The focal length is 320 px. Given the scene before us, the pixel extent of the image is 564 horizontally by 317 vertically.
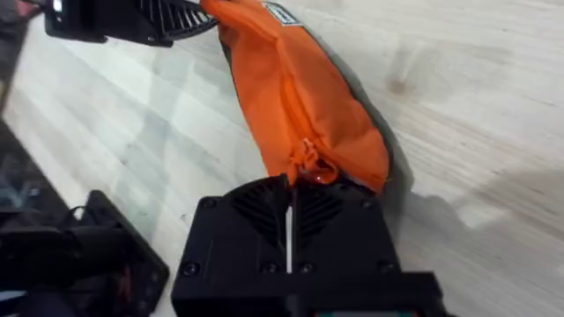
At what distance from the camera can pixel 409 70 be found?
0.860ft

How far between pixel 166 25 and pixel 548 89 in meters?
0.288

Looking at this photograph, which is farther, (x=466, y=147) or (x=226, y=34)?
(x=226, y=34)

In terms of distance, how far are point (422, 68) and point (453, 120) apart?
0.159 feet

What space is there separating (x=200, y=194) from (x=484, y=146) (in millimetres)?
287

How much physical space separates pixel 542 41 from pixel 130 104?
470mm

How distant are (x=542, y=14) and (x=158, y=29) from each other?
0.282m

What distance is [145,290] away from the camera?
0.394m

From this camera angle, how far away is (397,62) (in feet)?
0.877

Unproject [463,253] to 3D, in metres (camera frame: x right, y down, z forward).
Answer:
(0.128, 0.072, 0.232)

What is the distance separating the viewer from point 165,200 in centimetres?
40.8

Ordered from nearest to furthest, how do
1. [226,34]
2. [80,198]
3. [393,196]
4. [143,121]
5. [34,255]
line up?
[393,196], [226,34], [34,255], [143,121], [80,198]

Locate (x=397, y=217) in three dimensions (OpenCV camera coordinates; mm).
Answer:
(89, 51, 258)

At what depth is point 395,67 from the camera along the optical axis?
26.8cm

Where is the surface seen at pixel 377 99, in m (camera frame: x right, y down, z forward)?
(0.078, -0.046, 0.274)

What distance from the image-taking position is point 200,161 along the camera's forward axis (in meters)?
0.381

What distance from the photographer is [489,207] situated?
22.6 centimetres

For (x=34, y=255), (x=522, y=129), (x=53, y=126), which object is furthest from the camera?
(x=53, y=126)

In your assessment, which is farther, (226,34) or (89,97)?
(89,97)

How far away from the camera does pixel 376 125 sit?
27.3cm

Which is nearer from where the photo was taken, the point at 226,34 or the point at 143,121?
the point at 226,34

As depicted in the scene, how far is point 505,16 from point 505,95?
0.057 meters

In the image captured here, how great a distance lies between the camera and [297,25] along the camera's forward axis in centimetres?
26.3
